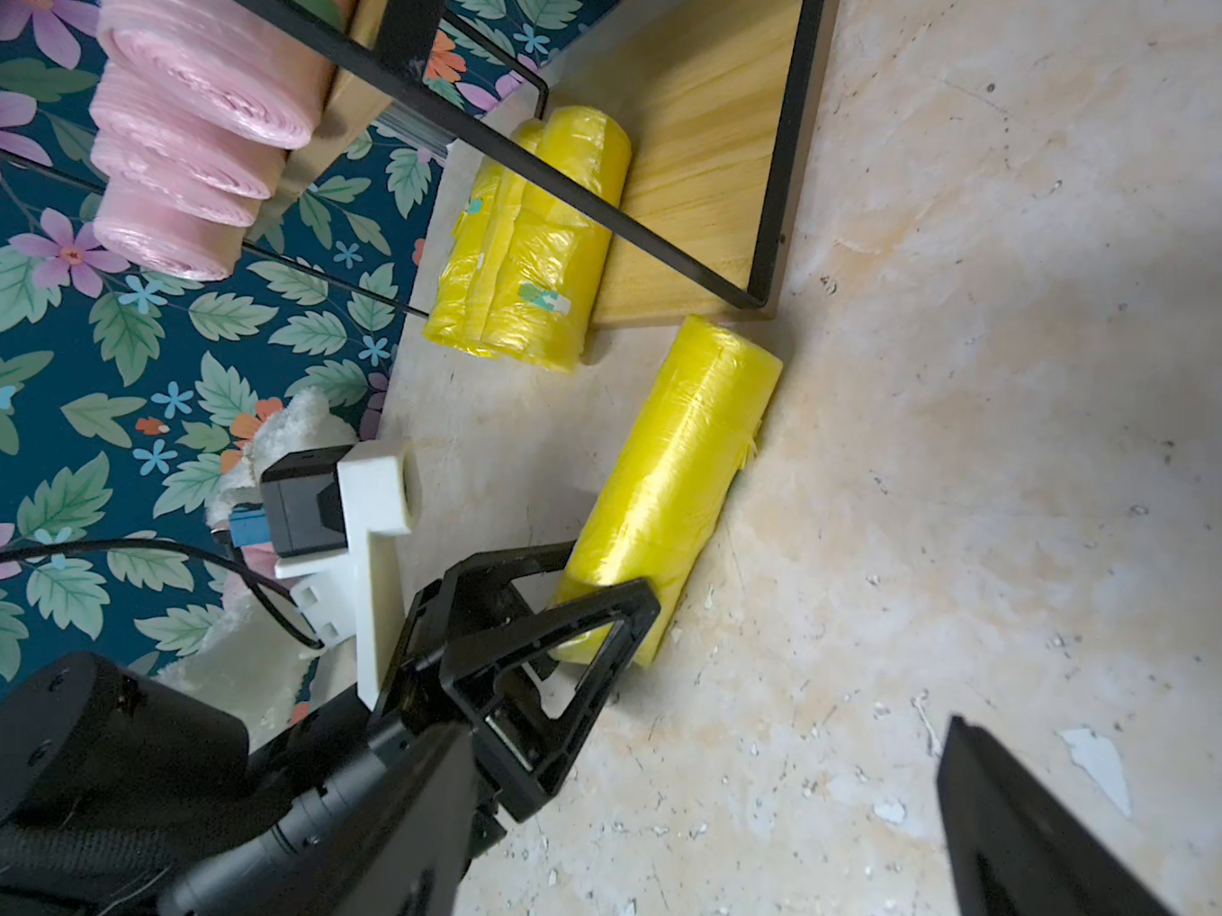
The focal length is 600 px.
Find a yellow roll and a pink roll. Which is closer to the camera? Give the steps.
Yellow roll: at (692, 438), depth ≈ 23.5 cm
Pink roll: at (176, 243), depth ≈ 26.6 cm
Compare the depths: 23.5 < 26.6
Answer: yellow roll
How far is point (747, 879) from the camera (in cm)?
21.9
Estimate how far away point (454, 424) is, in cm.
49.6
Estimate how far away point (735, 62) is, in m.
0.324
